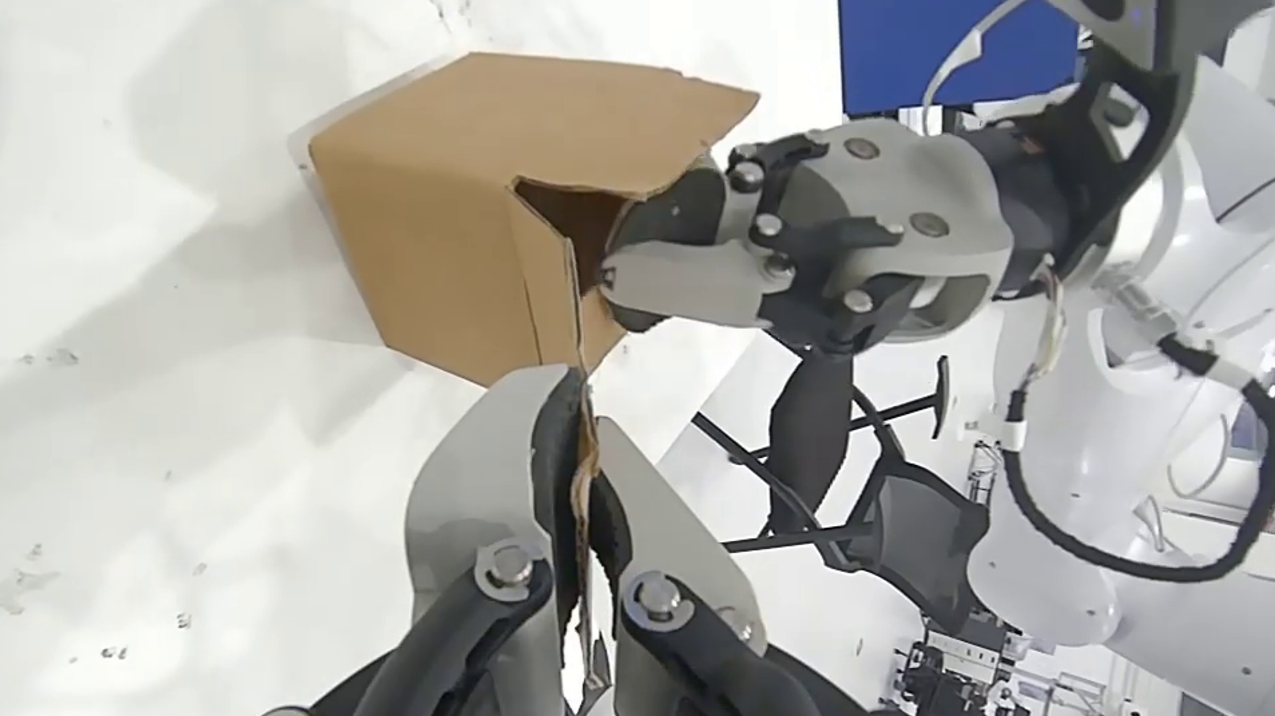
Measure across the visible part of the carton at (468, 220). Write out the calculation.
Real span: about 12.1 cm
Edge pixels: (394, 350), (561, 59)
Apparent span = sqrt((561 - 394)^2 + (350 - 59)^2) = 336 px
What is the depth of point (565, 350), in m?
0.183
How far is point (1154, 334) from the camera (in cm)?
19.3
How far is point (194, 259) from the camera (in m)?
0.188
